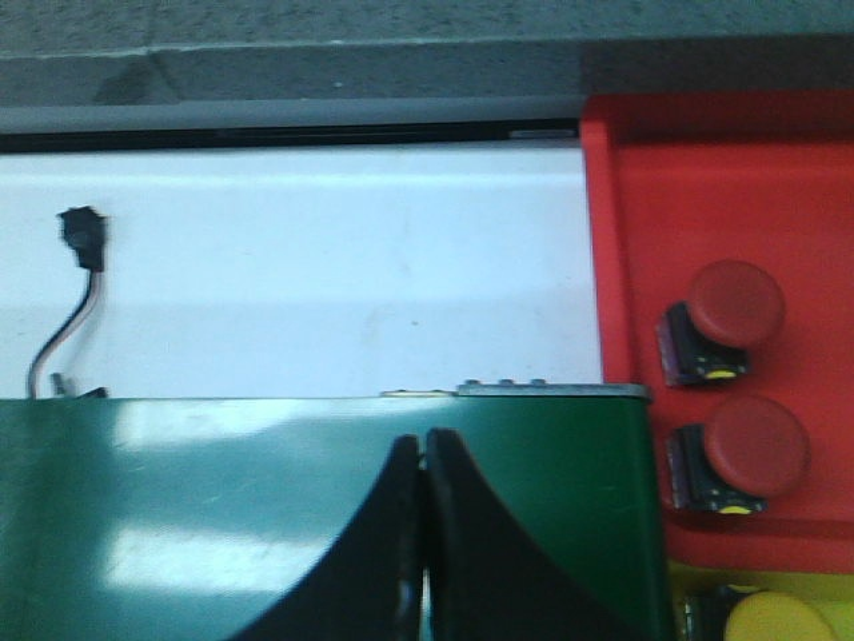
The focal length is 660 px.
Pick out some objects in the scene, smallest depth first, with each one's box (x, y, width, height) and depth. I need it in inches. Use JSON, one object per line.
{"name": "yellow plastic bin", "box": [670, 562, 184, 79], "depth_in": 8.9}
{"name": "red round button", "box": [703, 395, 107, 103], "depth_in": 9.7}
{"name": "green plastic bin", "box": [0, 386, 673, 255], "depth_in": 10.5}
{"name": "red round button", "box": [686, 259, 99, 90], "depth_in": 10.6}
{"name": "red plastic bin", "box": [582, 91, 272, 482], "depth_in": 14.7}
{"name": "black cable connector", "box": [59, 207, 48, 65], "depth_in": 15.4}

